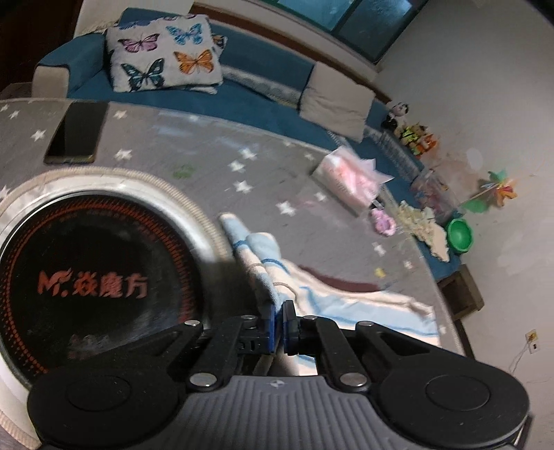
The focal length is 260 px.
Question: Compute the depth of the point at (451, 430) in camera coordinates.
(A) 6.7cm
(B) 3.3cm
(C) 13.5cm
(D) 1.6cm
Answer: (B)

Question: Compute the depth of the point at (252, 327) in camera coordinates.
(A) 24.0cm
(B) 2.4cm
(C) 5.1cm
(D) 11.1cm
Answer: (D)

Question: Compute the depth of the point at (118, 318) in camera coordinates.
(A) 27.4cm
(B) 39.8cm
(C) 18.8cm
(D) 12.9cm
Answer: (C)

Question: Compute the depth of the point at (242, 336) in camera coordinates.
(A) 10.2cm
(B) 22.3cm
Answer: (A)

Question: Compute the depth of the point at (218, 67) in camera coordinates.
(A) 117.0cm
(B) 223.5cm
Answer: (A)

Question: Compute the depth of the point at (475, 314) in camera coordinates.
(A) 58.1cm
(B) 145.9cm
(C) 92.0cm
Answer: (B)

